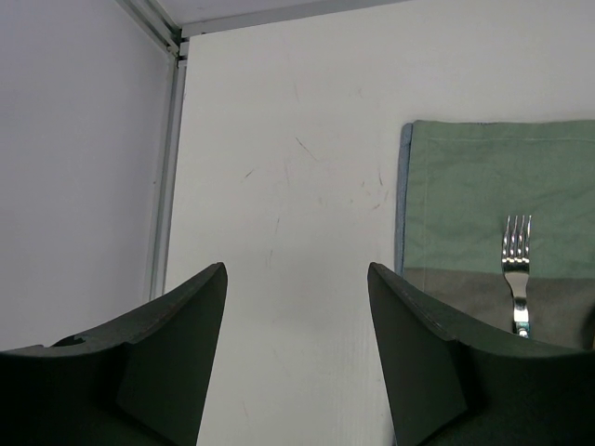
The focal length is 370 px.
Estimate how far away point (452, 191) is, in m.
0.38
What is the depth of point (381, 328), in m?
0.12
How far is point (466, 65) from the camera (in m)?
0.41
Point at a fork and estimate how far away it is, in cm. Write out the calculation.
Pixel: (515, 243)
Endpoints: (505, 276), (528, 276)
Apparent size = 528 - 505 = 23 px
Actual size: about 2.1 cm
Depth = focal length * actual size / apparent size = 370 * 2.1 / 23 = 33.8 cm
